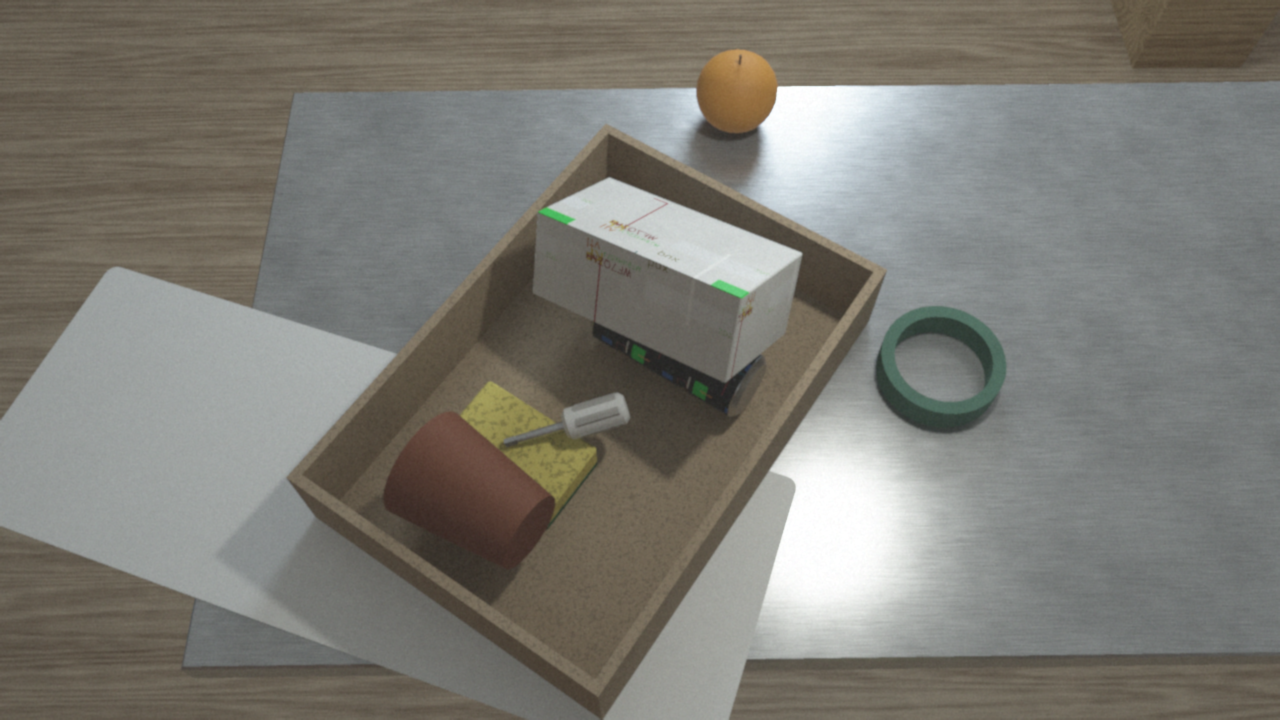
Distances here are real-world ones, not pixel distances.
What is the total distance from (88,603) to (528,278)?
1142mm

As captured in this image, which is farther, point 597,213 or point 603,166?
point 603,166

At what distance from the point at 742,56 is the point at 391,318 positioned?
0.377 m

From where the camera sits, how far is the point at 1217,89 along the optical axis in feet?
3.269

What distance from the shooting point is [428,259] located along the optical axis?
90.5 centimetres

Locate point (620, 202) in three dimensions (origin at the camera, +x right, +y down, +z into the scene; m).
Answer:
(-0.014, -0.117, 0.790)

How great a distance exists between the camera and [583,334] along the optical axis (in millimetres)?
864

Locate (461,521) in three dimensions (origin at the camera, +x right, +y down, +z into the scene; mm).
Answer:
(-117, 106, 697)

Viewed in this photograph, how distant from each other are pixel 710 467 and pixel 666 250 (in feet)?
0.578

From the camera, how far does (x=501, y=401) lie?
0.803 metres

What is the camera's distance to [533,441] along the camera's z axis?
2.580 ft

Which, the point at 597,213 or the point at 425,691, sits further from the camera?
the point at 425,691

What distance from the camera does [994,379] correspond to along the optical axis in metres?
0.820

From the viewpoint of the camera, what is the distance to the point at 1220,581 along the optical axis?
0.766 meters

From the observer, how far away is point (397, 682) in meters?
1.566

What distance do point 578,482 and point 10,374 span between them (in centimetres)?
146.0

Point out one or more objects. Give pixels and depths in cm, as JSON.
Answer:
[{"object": "cup", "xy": [468, 492], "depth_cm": 69.6}, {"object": "box", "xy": [665, 276], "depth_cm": 71.9}]

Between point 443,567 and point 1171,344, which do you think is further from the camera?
point 1171,344
